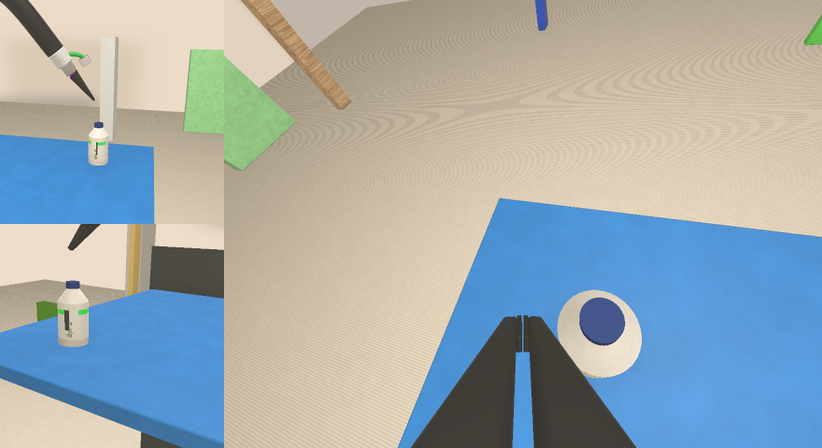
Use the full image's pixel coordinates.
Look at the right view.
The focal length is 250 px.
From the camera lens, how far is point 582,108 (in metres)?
1.789

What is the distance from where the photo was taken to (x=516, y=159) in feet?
5.360

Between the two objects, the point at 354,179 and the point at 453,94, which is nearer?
the point at 354,179

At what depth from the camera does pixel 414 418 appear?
0.277 metres

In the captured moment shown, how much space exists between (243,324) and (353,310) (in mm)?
665

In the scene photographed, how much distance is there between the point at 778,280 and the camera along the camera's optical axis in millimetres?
282

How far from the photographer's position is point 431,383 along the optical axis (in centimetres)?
29.3

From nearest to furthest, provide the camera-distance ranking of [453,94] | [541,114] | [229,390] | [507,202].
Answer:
[507,202] < [229,390] < [541,114] < [453,94]

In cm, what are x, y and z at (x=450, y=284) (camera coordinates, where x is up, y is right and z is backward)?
(-30.1, -35.9, -124.6)

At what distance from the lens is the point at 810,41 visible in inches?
66.08

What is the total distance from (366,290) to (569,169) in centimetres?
131.1

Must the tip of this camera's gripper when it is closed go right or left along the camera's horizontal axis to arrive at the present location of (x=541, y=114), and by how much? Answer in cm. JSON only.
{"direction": "right", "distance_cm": 13.8}

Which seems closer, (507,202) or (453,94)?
(507,202)

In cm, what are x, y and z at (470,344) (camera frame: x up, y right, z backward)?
(-14.8, -6.5, -30.8)

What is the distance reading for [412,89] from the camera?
2436mm

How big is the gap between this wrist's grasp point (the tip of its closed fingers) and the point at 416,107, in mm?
2566

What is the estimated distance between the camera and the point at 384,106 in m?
2.355

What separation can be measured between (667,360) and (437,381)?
0.257 m

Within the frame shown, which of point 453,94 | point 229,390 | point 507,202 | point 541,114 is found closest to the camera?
point 507,202

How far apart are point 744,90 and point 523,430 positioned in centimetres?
220.6

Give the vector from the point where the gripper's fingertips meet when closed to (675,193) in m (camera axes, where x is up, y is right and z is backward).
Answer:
(0.200, 0.786, -1.165)

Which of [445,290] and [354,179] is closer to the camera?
[445,290]

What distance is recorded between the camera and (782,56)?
5.516 feet

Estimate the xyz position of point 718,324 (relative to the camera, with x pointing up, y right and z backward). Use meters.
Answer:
(-0.109, 0.212, -0.271)

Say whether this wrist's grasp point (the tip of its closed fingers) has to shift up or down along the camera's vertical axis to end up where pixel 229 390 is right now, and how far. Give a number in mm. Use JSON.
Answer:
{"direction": "down", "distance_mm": 736}

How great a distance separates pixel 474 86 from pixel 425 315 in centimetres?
197.2

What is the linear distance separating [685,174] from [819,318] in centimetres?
126.3
